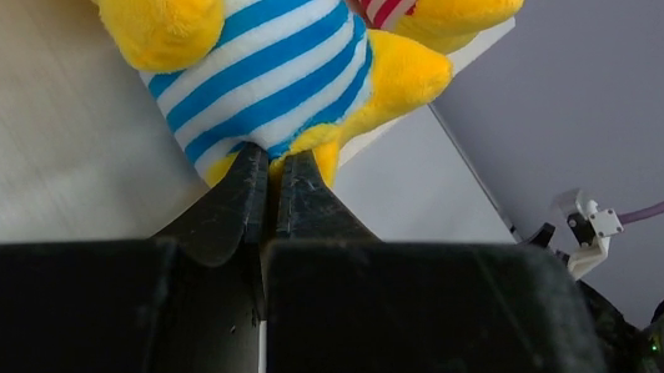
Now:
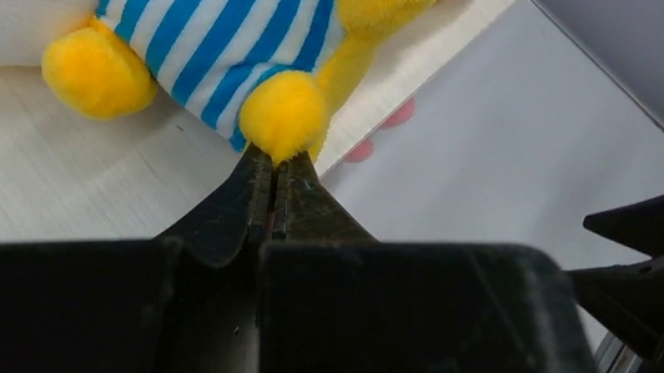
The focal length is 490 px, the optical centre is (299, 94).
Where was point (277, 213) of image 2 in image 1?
on the gripper
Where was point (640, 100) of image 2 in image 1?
[479, 177]
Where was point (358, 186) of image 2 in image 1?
hidden
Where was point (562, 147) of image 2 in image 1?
[420, 207]
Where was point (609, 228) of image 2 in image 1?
hidden
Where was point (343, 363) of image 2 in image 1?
on the gripper
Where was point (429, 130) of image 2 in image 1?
hidden
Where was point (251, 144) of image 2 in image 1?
on the gripper
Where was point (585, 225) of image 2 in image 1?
hidden
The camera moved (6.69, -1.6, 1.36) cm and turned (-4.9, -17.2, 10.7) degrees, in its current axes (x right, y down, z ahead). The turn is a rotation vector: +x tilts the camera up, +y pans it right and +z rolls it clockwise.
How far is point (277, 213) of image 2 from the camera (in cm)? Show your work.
In image 1: it moves with the camera, so can't triangulate
Depth ≈ 8.8 cm
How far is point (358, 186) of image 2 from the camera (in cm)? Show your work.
In image 1: hidden, so can't triangulate
Depth ≈ 55.5 cm
